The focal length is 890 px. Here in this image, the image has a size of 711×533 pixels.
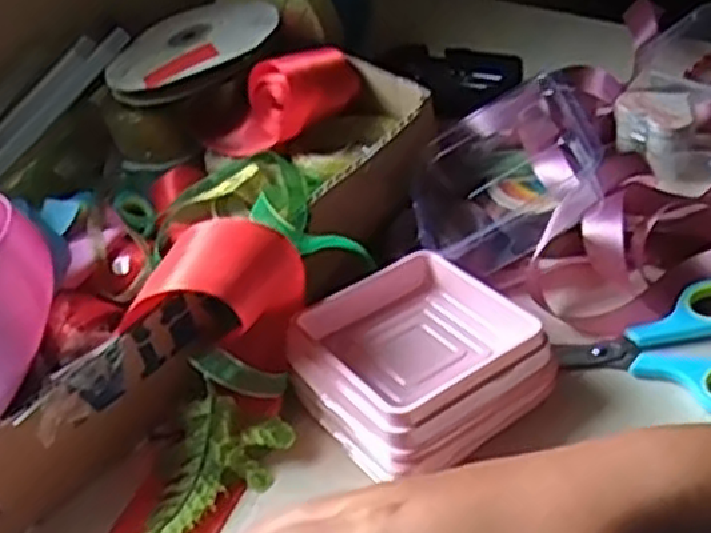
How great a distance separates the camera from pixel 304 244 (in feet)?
1.400

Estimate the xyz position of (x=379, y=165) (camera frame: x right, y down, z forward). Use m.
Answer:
(0.013, -0.054, 0.481)

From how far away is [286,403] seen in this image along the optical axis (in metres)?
0.426

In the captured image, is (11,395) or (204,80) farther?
(204,80)

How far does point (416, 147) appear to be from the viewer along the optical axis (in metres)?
0.488

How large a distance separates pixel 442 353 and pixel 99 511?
0.566ft

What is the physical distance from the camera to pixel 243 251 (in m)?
0.380

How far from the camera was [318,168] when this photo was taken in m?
0.494

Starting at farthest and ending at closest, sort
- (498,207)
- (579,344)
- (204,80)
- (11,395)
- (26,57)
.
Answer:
(26,57) > (204,80) > (498,207) > (579,344) > (11,395)

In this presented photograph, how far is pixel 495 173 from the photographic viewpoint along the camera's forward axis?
51.8 centimetres

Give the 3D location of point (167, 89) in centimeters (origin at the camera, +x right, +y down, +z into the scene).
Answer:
(-11.4, -10.7, 54.0)

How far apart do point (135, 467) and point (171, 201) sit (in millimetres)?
169

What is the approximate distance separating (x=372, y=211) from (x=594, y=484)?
246 millimetres

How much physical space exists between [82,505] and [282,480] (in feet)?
0.309

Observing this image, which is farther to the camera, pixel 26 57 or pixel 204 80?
pixel 26 57

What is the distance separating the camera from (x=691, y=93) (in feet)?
1.750

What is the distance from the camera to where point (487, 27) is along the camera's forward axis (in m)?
0.732

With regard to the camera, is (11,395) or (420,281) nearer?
(11,395)

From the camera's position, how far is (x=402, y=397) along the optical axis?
1.280 feet

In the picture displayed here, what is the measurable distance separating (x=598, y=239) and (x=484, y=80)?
21.5 centimetres

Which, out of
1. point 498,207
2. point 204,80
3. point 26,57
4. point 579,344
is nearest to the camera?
point 579,344

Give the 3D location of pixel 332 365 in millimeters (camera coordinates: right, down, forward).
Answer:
(-10, 43, 390)

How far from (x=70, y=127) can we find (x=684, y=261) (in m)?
0.392
